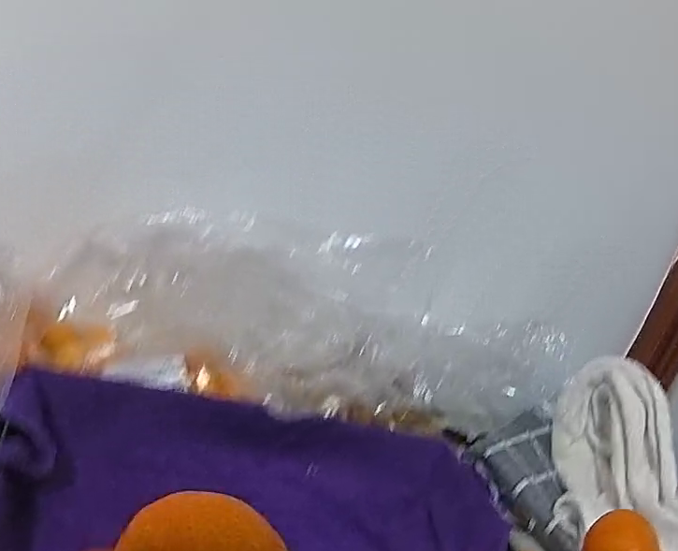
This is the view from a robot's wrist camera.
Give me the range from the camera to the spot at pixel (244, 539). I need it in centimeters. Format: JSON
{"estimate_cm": 10.3}

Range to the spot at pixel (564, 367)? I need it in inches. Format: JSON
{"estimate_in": 19.6}

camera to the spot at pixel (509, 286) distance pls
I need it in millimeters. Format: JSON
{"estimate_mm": 594}

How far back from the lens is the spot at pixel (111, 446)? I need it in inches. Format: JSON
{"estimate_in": 12.6}

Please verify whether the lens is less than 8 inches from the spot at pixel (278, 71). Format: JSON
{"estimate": false}

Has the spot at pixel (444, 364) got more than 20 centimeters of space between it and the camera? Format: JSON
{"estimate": true}

